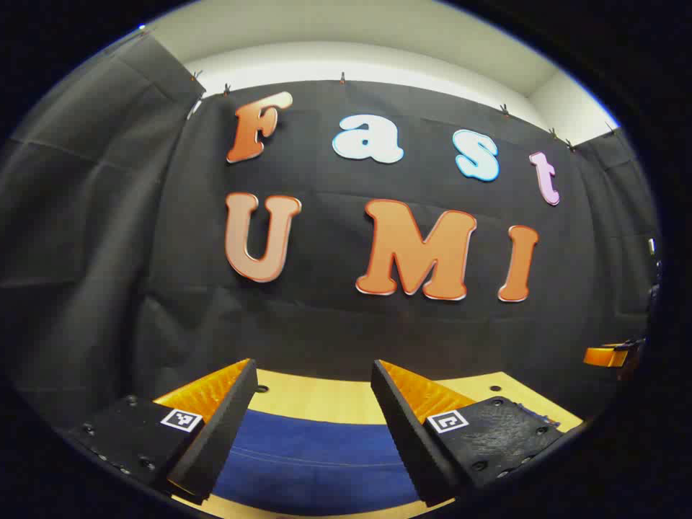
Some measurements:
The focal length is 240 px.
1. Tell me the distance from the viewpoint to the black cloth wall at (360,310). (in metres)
0.603 m
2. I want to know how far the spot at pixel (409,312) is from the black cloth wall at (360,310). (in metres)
0.139 m
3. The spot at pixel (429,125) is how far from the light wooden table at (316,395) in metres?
0.992 m
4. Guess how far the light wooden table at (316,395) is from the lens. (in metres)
0.602 m
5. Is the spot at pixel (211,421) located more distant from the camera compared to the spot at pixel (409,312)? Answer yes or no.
no
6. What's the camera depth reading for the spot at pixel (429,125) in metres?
0.545 m
